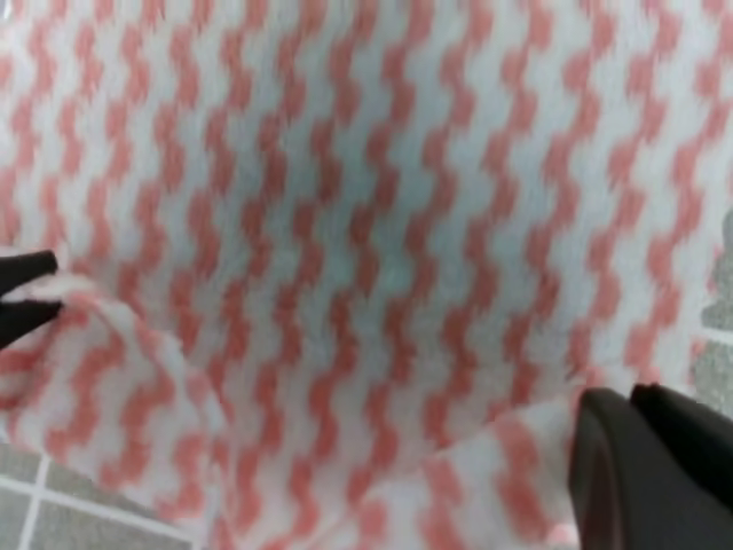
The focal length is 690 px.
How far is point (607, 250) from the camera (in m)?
0.165
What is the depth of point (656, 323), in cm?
16.1
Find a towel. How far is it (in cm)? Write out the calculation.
Pixel: (345, 229)
Endpoints: (60, 274), (709, 274)
Size in the image = 709 - 60 = 649 px
Physical size ~ 16.2 cm
Depth = focal length * physical size / size in the image = 690 * 16.2 / 649 = 17.2 cm
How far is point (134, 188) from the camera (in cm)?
18.8
